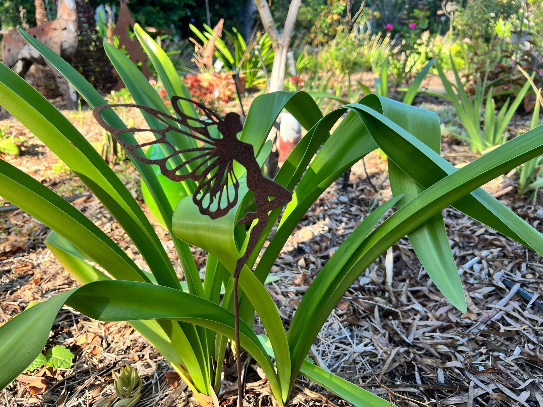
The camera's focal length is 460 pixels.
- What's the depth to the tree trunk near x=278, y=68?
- 238.0 cm.
